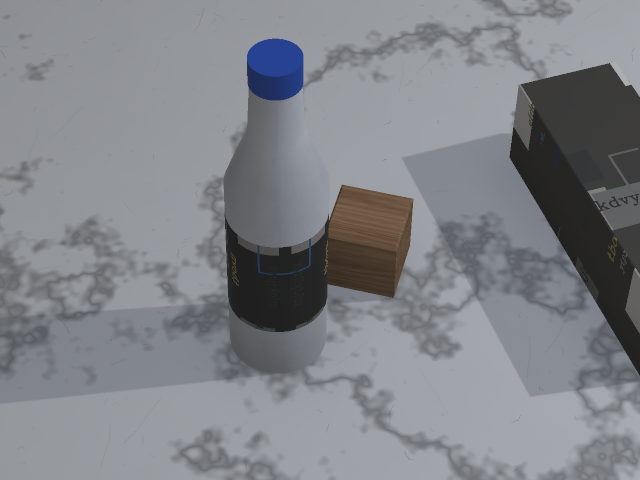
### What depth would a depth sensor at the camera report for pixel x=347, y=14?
About 51.2 inches.

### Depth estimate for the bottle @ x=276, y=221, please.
About 38.2 inches.

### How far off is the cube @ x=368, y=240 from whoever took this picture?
About 42.7 inches.

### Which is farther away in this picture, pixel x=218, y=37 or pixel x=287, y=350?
Pixel x=218, y=37.

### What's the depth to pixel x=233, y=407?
About 41.5 inches.

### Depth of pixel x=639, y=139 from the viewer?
About 43.9 inches.

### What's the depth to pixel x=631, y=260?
About 41.1 inches.

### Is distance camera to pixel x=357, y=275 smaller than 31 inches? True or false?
False.

